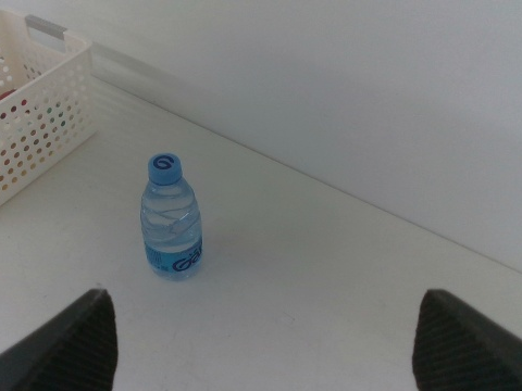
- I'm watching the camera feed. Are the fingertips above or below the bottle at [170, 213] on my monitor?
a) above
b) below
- b
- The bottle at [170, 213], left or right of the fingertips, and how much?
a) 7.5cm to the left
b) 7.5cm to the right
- a
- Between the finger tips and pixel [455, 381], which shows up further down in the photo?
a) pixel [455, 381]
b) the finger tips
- a
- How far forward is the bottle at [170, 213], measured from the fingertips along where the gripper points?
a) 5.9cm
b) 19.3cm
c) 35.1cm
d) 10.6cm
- c
